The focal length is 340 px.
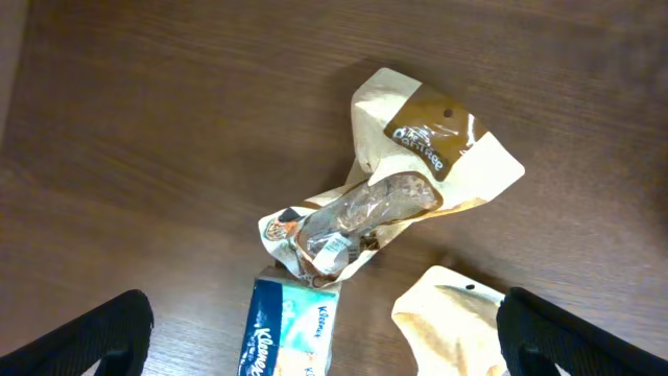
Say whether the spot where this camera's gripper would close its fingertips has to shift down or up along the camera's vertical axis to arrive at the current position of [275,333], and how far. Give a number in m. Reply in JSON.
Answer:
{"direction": "down", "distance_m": 0.088}

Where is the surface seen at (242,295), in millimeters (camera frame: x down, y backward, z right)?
(109, -346, -94)

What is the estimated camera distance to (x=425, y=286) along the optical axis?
0.955 ft

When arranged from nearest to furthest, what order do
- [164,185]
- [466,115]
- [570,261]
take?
1. [466,115]
2. [570,261]
3. [164,185]

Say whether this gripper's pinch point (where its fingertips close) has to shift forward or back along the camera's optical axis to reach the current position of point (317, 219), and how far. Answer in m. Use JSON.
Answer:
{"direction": "forward", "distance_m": 0.197}

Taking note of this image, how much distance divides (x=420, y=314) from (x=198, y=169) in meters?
0.257

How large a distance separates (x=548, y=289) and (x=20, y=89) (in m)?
0.590

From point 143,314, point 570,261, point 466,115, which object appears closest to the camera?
point 143,314

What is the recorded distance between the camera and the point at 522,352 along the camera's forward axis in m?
0.085

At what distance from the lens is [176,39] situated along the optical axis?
355mm

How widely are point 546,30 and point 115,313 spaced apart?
0.390 metres

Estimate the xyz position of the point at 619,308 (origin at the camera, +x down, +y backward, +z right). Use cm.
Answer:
(11.1, -31.0, 26.4)

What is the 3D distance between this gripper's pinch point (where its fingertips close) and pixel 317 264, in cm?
20.0

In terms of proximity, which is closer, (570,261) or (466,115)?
(466,115)

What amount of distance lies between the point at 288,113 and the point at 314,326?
0.202 m

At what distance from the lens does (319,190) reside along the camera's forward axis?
0.339 meters

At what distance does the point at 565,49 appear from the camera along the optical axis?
0.316 meters

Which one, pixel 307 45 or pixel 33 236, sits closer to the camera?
pixel 307 45

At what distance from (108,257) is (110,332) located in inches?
13.58

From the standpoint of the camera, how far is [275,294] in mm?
285

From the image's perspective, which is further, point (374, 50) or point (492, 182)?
point (374, 50)

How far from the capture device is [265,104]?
13.58 inches

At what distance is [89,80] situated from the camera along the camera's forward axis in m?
0.364

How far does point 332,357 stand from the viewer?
0.336 m

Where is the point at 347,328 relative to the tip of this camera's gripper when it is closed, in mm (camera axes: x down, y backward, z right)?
(104, -240, 13)

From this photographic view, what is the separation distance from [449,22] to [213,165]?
274mm

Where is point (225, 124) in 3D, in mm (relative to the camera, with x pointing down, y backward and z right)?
(-66, -349, -112)
